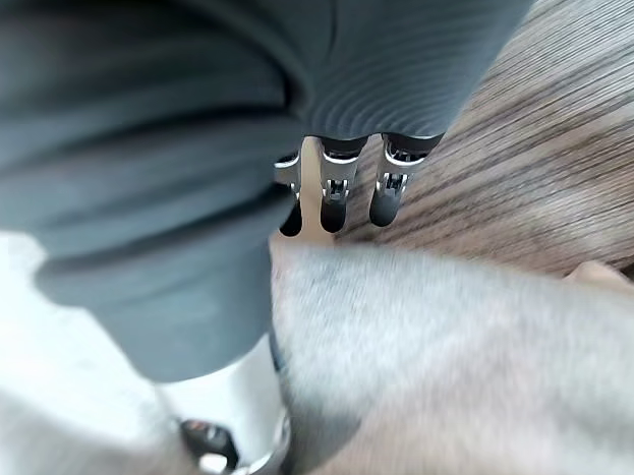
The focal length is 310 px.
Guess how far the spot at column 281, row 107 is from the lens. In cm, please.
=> ~5.6 cm
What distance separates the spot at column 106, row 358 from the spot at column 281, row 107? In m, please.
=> ~0.091 m
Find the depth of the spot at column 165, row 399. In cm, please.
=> ~6.3 cm
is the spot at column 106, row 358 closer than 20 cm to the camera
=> yep
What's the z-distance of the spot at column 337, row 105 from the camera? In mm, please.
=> ~74 mm
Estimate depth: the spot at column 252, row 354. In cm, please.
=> ~6.5 cm
